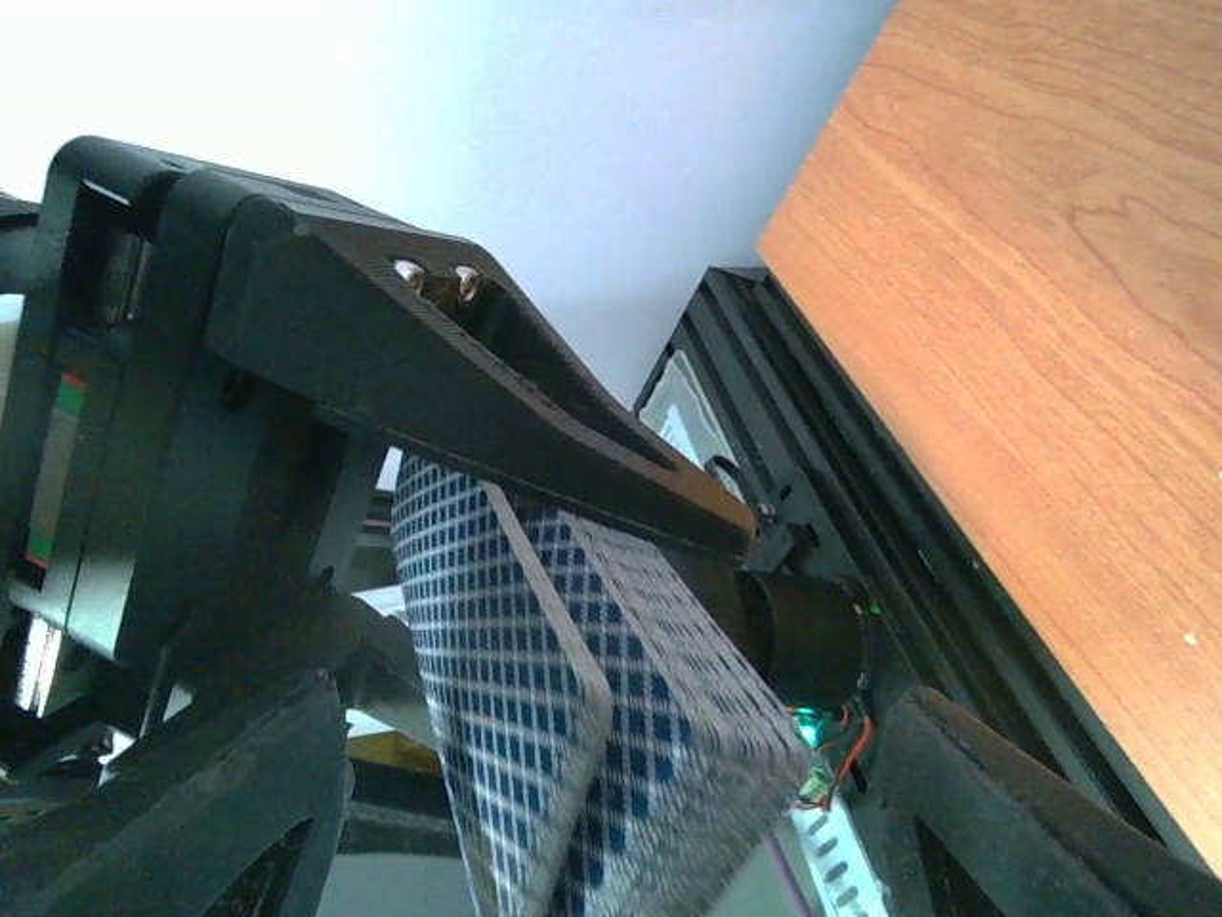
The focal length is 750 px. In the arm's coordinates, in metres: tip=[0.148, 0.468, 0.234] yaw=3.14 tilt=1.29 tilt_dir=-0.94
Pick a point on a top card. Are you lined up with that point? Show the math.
Top card: at (487, 652)
Spot straight below the gripper: (620, 722)
Error right in the picture ≈ 0.002 m
Error up in the picture ≈ 0.007 m
Picture right, in the arm's axes = (cos(yaw), sin(yaw)) = (cos(3.14), sin(3.14)) = (-1.000, 0.002)
Picture up, in the arm's axes = (-sin(yaw), cos(yaw)) = (-0.002, -1.000)
Move = error right * picture right + error up * picture up = 0.002 * (-1.000, 0.002) + 0.007 * (-0.002, -1.000) = (-0.002, -0.007) m
New position = tip + move = (0.148, 0.468) + (-0.002, -0.007) = (0.146, 0.461) m
Length of the move = sqrt((-0.002)^2 + (-0.007)^2) = 0.007 m
Lined up (within 0.02 m)? 0.007 < 0.02, so yes
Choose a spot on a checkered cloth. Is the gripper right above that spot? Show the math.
Checkered cloth: at (707, 747)
Spot straight below the gripper: (620, 722)
Error right in the picture ≈ 0.032 m
Error up in the picture ≈ -0.005 m
Picture right, in the arm's axes = (cos(yaw), sin(yaw)) = (cos(3.14), sin(3.14)) = (-1.000, 0.002)
Picture up, in the arm's axes = (-sin(yaw), cos(yaw)) = (-0.002, -1.000)
Move = error right * picture right + error up * picture up = 0.032 * (-1.000, 0.002) + (-0.005) * (-0.002, -1.000) = (-0.032, 0.005) m
New position = tip + move = (0.148, 0.468) + (-0.032, 0.005) = (0.116, 0.473) m
Length of the move = sqrt((-0.032)^2 + 0.005^2) = 0.032 m
Lined up (within 0.02 m)? 0.032 >= 0.02, so no
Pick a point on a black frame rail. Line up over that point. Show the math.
Black frame rail: at (841, 518)
Spot straight below the gripper: (620, 722)
Error right in the picture ≈ -0.187 m (measured parallel to the ground, though from here the point appears right of the landing spot)
Error up in the picture ≈ 0.126 m
Picture right, in the arm's axes = (cos(yaw), sin(yaw)) = (cos(3.14), sin(3.14)) = (-1.000, 0.002)
Picture up, in the arm's axes = (-sin(yaw), cos(yaw)) = (-0.002, -1.000)
Move = error right * picture right + error up * picture up = -0.187 * (-1.000, 0.002) + 0.126 * (-0.002, -1.000) = (0.187, -0.126) m
New position = tip + move = (0.148, 0.468) + (0.187, -0.126) = (0.335, 0.342) m
Length of the move = sqrt(0.187^2 + (-0.126)^2) = 0.225 m
Lined up already (within 0.02 m)? 0.225 >= 0.02, so no
